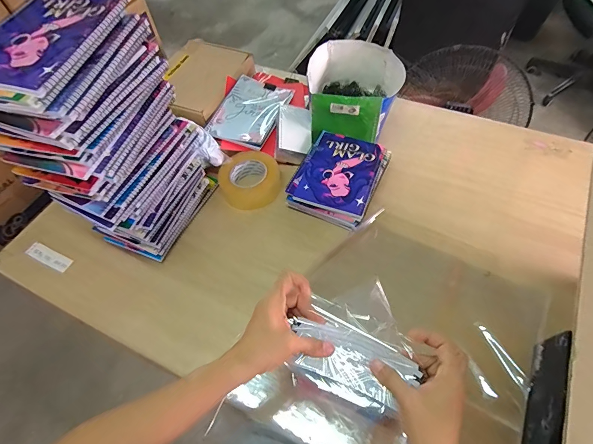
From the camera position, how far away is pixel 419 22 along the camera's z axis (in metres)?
2.146

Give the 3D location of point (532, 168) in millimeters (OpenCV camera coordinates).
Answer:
(556, -127, 804)

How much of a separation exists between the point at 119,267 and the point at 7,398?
5.278 ft

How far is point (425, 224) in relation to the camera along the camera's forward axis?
741 mm

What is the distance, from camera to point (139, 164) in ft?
1.869

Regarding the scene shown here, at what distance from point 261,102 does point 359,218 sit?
1.495 ft

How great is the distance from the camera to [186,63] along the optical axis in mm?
1007

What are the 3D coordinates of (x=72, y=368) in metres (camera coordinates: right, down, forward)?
(-1.141, 0.746, 1.726)

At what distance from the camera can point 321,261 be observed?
66.4cm

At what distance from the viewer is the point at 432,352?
0.366 meters

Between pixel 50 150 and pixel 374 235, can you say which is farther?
pixel 374 235

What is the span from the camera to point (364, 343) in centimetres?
38.8

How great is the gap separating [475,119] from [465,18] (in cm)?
153.8

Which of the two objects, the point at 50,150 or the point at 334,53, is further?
the point at 334,53

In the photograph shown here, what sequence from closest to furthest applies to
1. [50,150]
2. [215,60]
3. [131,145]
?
[50,150] → [131,145] → [215,60]

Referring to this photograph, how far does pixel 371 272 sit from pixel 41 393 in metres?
1.905

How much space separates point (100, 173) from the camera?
472 millimetres

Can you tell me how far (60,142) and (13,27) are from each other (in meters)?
0.188

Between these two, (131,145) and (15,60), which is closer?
(15,60)

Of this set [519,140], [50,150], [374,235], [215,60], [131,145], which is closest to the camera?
[50,150]

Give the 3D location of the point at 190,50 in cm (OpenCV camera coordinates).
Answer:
(-32.2, -52.5, 103.4)

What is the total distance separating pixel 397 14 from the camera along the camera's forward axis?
2.211 meters

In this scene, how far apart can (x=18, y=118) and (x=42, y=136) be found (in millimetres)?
58
